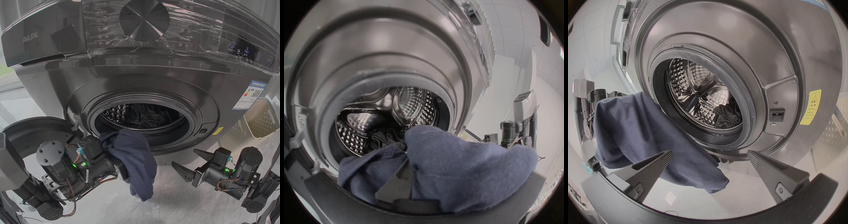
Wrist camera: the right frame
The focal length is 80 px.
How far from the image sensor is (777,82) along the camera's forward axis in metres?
0.070

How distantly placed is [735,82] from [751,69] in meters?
0.025

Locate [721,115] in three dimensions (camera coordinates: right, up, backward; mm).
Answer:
(58, -15, -341)

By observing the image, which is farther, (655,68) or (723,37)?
(655,68)

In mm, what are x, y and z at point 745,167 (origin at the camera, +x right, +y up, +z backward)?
(155, -230, -274)

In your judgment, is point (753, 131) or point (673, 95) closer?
point (753, 131)

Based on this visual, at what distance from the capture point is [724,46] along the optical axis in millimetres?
75

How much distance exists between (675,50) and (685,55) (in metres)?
0.022

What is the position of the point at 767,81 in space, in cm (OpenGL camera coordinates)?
(7.0, 3.6, -7.7)

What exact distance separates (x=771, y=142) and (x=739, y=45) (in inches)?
6.85

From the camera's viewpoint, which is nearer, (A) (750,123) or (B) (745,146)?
(A) (750,123)

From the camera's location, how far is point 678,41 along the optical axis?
0.300 feet

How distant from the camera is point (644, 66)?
170 millimetres

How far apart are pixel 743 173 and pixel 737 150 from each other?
0.988 ft

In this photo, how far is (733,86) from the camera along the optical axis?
0.100 meters

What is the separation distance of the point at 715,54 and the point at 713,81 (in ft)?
1.174

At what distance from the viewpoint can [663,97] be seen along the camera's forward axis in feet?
0.891

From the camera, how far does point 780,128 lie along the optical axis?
0.101 metres

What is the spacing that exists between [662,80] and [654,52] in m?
0.110

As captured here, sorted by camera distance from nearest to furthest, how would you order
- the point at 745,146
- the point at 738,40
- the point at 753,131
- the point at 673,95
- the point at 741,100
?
the point at 738,40, the point at 741,100, the point at 753,131, the point at 745,146, the point at 673,95

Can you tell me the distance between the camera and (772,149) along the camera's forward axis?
0.138 metres

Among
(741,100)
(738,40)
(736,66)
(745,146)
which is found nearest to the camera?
(738,40)

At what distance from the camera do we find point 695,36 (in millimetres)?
79
